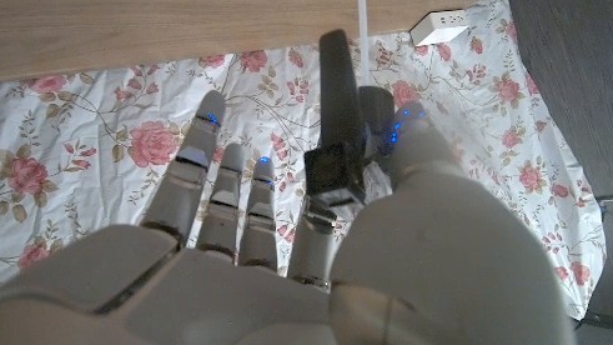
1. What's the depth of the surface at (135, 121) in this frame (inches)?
20.2 inches
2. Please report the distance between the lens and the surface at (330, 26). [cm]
65.4 centimetres
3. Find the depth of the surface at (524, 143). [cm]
84.3 centimetres
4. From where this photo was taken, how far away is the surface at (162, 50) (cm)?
52.3 centimetres
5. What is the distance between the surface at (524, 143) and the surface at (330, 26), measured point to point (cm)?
64.9 centimetres
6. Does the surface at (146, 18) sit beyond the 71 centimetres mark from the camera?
no
